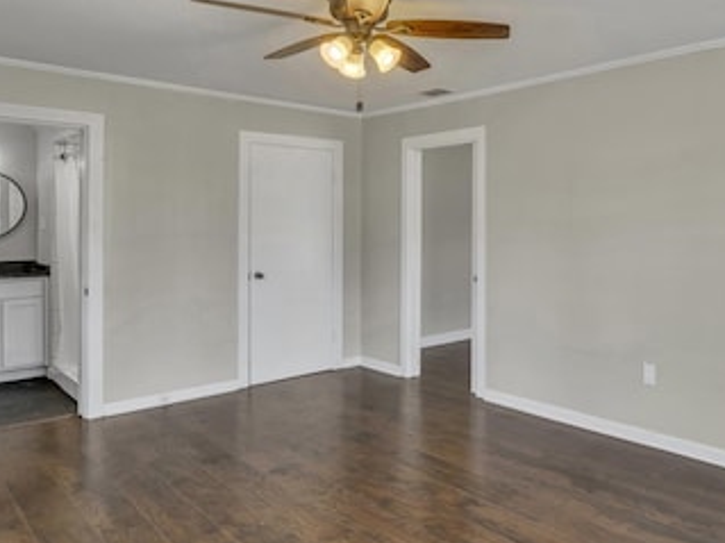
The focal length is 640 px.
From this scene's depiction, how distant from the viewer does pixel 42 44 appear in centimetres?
414

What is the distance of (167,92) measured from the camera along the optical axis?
17.0 feet

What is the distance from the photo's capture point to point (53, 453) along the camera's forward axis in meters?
4.42

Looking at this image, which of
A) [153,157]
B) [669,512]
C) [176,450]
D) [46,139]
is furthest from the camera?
[46,139]

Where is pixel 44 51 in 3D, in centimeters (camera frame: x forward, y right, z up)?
(431, -186, 136)

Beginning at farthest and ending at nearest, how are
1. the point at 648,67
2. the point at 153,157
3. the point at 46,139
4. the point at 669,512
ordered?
1. the point at 46,139
2. the point at 153,157
3. the point at 648,67
4. the point at 669,512

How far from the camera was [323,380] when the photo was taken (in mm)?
5834

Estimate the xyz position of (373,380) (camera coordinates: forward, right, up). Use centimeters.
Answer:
(576, 15, -94)

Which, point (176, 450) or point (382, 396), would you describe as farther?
point (382, 396)

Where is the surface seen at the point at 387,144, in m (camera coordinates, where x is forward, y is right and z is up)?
(5.84, 0.26, 1.16)

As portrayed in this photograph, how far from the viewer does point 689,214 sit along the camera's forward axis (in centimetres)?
347

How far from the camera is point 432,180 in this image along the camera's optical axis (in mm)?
7045

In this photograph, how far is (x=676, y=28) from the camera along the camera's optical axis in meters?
3.06

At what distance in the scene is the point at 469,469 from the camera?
3.69 meters

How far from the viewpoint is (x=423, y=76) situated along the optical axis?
14.6ft

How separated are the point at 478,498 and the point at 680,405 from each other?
1.38 meters

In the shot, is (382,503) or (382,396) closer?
(382,503)

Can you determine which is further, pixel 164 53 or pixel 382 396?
pixel 382 396

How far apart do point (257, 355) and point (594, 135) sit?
3342mm

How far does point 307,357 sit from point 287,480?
233cm

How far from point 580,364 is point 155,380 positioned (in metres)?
3.16

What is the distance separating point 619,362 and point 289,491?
2.11 meters

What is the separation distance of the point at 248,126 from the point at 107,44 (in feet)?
5.19
